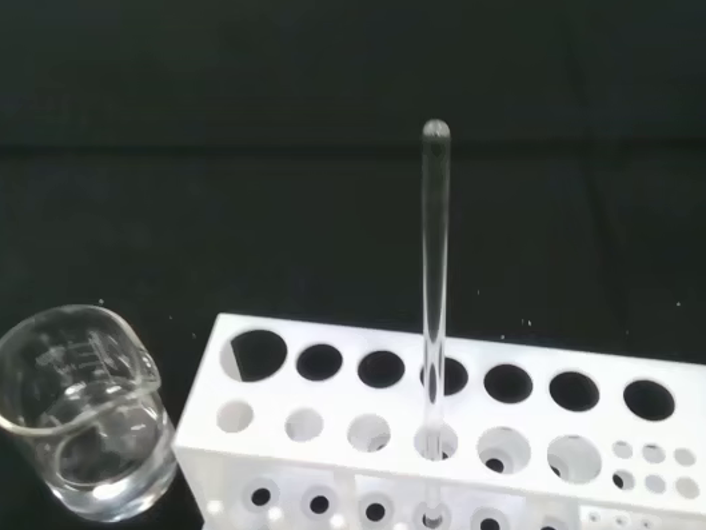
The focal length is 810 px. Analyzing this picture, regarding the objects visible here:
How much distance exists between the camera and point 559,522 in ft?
1.31

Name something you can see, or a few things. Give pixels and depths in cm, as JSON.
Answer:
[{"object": "white test tube rack", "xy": [457, 446], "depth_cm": 34.2}]

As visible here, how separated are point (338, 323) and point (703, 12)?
427 mm

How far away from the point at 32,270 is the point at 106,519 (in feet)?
0.61

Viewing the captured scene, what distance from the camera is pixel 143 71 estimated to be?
0.66m

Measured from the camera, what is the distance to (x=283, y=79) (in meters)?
0.64

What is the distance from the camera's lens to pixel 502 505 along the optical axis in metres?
0.41

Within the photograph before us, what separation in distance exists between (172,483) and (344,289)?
0.15m

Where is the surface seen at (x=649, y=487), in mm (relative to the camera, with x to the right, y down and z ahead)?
(118, 89, 325)

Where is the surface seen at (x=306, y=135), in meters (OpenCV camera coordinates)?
(-0.034, -0.095, 0.598)

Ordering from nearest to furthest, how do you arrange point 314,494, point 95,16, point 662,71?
1. point 314,494
2. point 662,71
3. point 95,16

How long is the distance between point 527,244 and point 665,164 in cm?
12.4

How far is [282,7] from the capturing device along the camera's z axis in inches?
27.70

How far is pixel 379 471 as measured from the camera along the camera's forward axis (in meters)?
0.34

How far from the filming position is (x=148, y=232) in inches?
21.47

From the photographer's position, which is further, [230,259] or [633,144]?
[633,144]

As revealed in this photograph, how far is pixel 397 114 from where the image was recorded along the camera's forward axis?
23.92 inches

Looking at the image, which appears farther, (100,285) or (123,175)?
(123,175)
